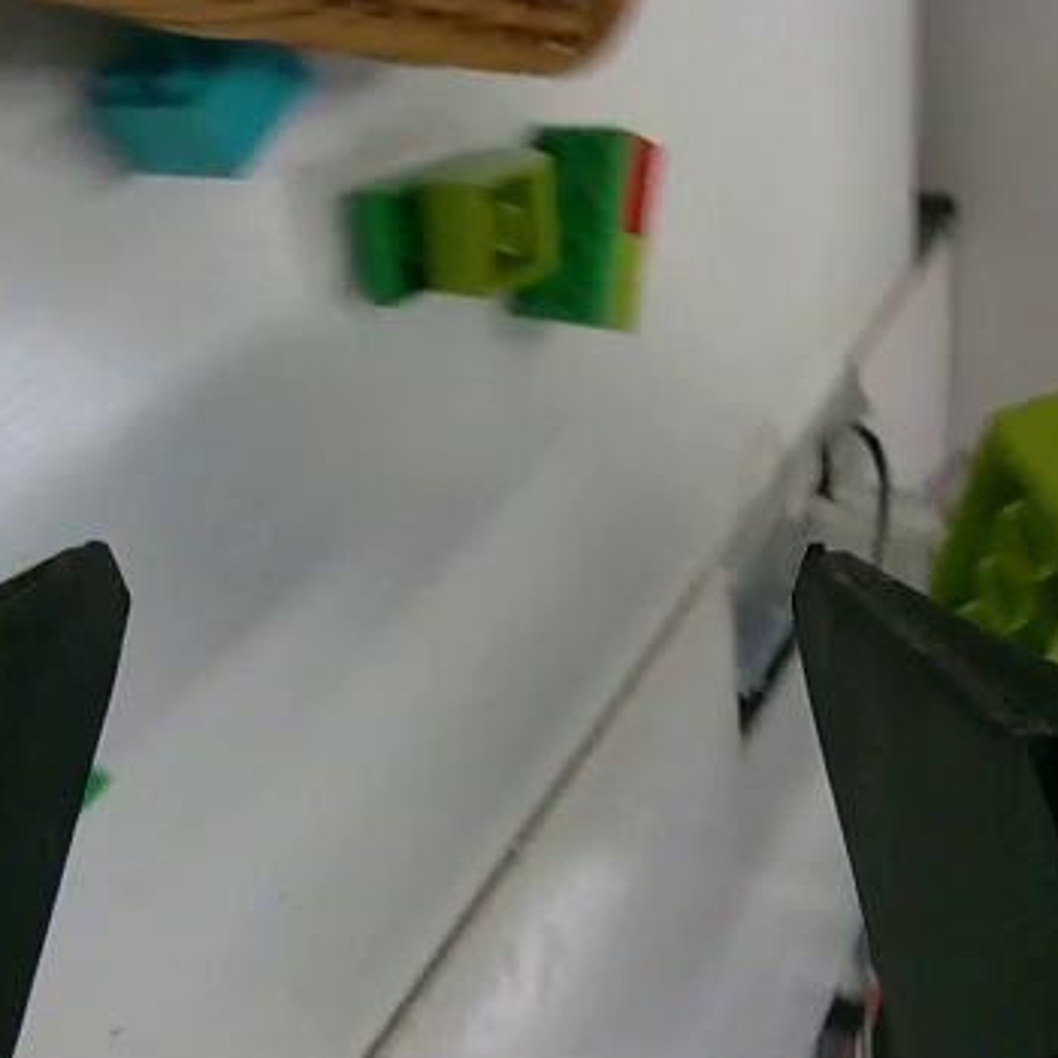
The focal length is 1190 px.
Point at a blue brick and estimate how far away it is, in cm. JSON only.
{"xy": [188, 107], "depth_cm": 23.0}
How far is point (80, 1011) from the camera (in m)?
0.28
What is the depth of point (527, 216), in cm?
33.8
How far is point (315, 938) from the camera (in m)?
0.35
